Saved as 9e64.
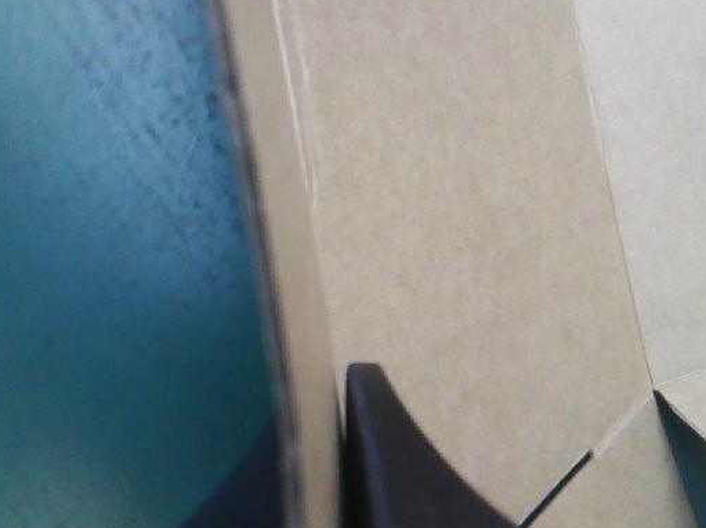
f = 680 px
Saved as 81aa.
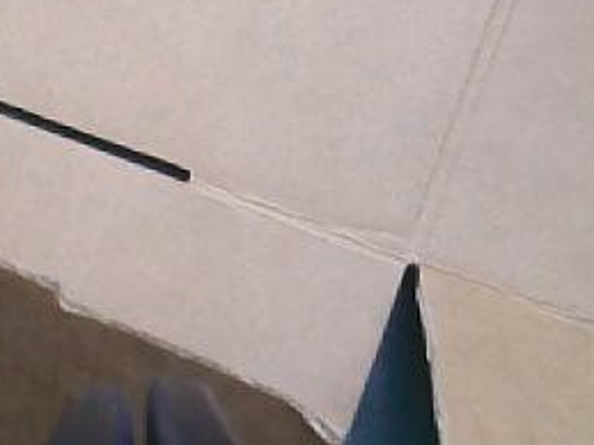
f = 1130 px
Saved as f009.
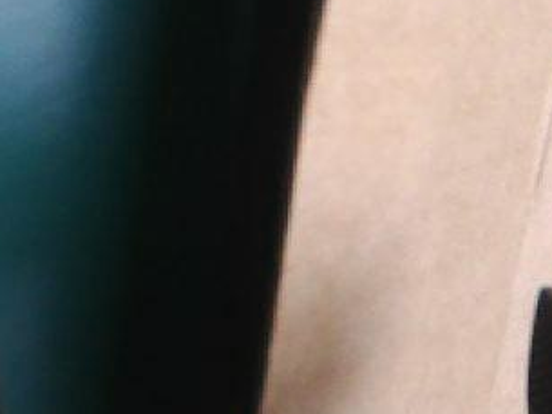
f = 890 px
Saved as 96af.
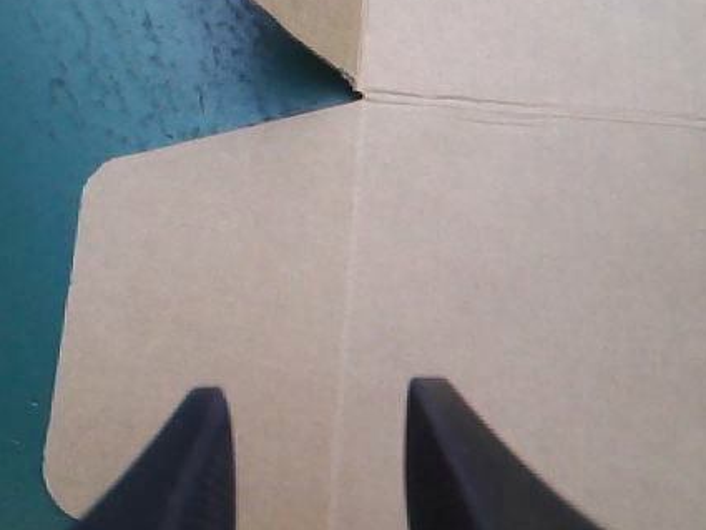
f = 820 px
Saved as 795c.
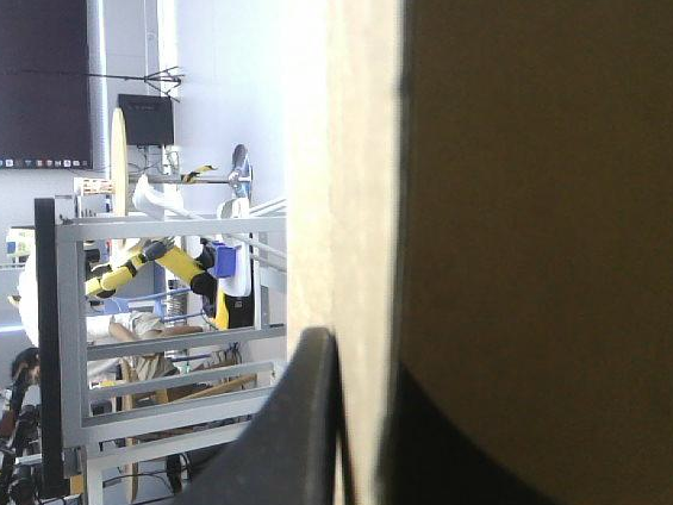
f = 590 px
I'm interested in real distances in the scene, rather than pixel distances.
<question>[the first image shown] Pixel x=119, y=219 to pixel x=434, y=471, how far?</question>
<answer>Roughly 8.4 inches.</answer>
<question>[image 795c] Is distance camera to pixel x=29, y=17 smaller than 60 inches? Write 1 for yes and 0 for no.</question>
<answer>0</answer>
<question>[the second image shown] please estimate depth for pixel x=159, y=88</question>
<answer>Roughly 12.5 inches.</answer>
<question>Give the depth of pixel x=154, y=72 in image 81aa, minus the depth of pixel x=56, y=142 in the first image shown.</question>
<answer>2.2 inches.</answer>
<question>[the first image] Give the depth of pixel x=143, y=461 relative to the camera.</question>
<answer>Roughly 10.4 inches.</answer>
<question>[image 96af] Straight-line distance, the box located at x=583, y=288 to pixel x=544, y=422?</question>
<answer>Roughly 1.9 inches.</answer>
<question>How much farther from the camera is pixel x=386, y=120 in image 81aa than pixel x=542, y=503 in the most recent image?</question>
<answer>10.2 inches.</answer>
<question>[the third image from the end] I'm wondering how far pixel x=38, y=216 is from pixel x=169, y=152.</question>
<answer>Roughly 0.9 inches.</answer>
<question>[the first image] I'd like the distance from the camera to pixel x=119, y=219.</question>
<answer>Roughly 10.5 inches.</answer>
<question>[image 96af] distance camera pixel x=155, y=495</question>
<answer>Roughly 3.4 inches.</answer>
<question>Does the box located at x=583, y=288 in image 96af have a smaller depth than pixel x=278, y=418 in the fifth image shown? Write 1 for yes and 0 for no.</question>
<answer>0</answer>
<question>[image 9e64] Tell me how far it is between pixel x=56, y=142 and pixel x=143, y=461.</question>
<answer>Roughly 5.1 inches.</answer>
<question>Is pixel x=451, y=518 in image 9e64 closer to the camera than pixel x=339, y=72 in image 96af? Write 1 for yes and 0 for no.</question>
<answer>1</answer>
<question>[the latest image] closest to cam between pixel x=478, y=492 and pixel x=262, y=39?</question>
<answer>Pixel x=478, y=492.</answer>
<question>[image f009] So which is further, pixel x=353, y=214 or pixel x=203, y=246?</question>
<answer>Pixel x=203, y=246.</answer>
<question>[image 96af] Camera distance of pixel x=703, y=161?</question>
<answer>Roughly 11.9 inches.</answer>
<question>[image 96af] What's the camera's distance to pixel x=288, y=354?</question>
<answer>Roughly 11.3 inches.</answer>
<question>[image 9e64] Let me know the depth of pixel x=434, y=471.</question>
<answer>Roughly 3.3 inches.</answer>
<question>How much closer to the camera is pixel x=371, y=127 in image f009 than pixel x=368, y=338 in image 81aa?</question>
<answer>7.6 inches.</answer>
